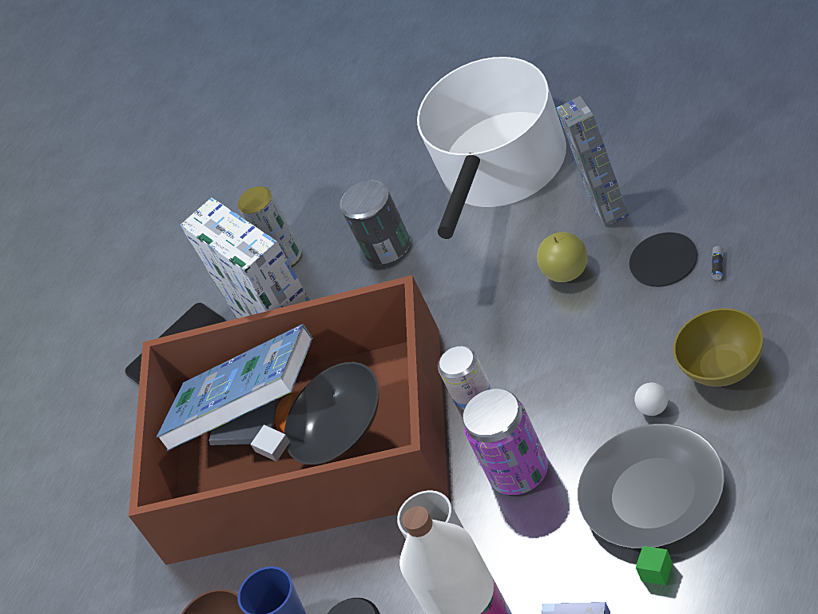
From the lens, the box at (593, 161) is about 259 centimeters away.
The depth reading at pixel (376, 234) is 273 centimeters.
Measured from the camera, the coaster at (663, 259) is 261 centimeters away.
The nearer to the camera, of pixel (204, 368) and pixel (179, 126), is pixel (204, 368).
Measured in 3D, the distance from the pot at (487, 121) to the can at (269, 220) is 39 centimeters.
